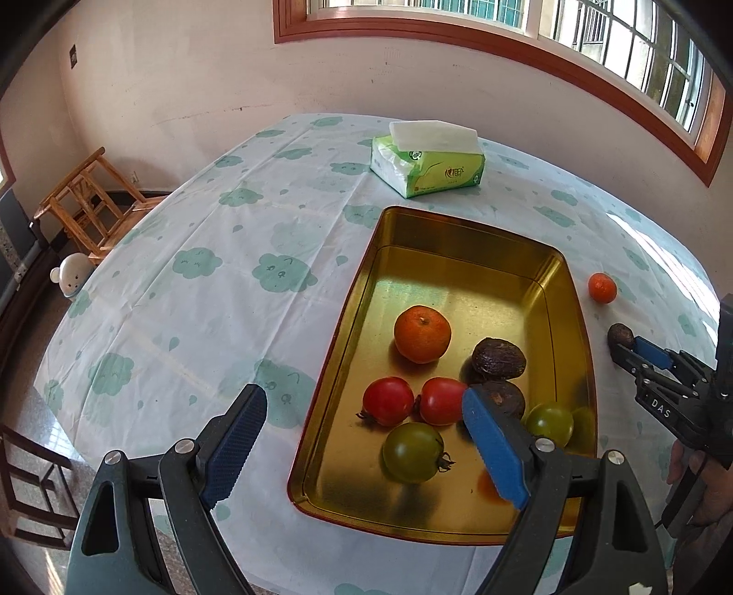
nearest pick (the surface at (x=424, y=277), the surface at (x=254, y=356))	The surface at (x=254, y=356)
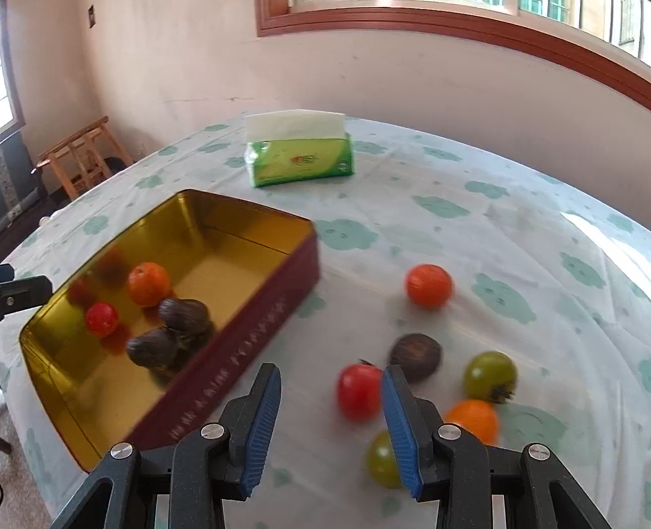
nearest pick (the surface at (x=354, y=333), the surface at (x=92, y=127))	The surface at (x=354, y=333)
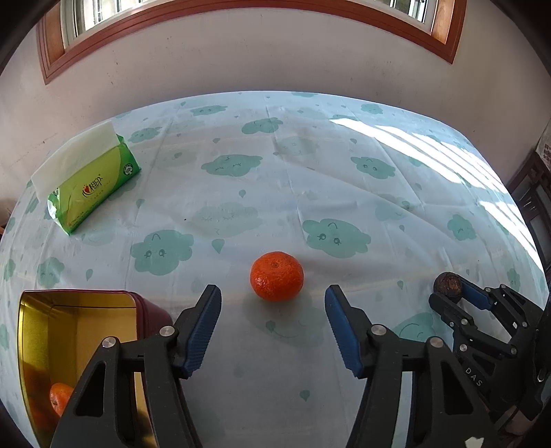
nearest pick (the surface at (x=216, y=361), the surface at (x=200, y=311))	The surface at (x=200, y=311)
